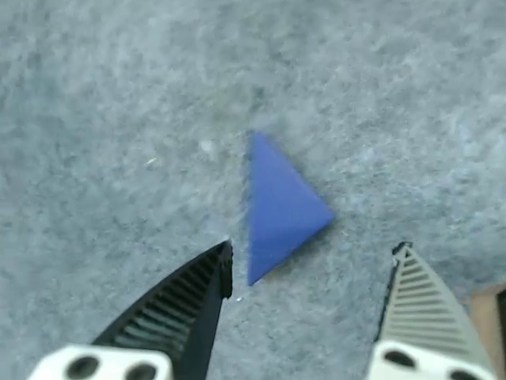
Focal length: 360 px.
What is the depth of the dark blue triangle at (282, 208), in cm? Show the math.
Real size ≈ 3.2 cm
Opposite edges: (249, 208), (328, 208)
Apparent size = 328 - 249 = 79 px
Distance = focal length × real size / apparent size = 360 × 3.2 / 79 = 14.6 cm
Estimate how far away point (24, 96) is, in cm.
15.4
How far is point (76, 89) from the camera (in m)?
0.15
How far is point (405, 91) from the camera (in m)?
0.12
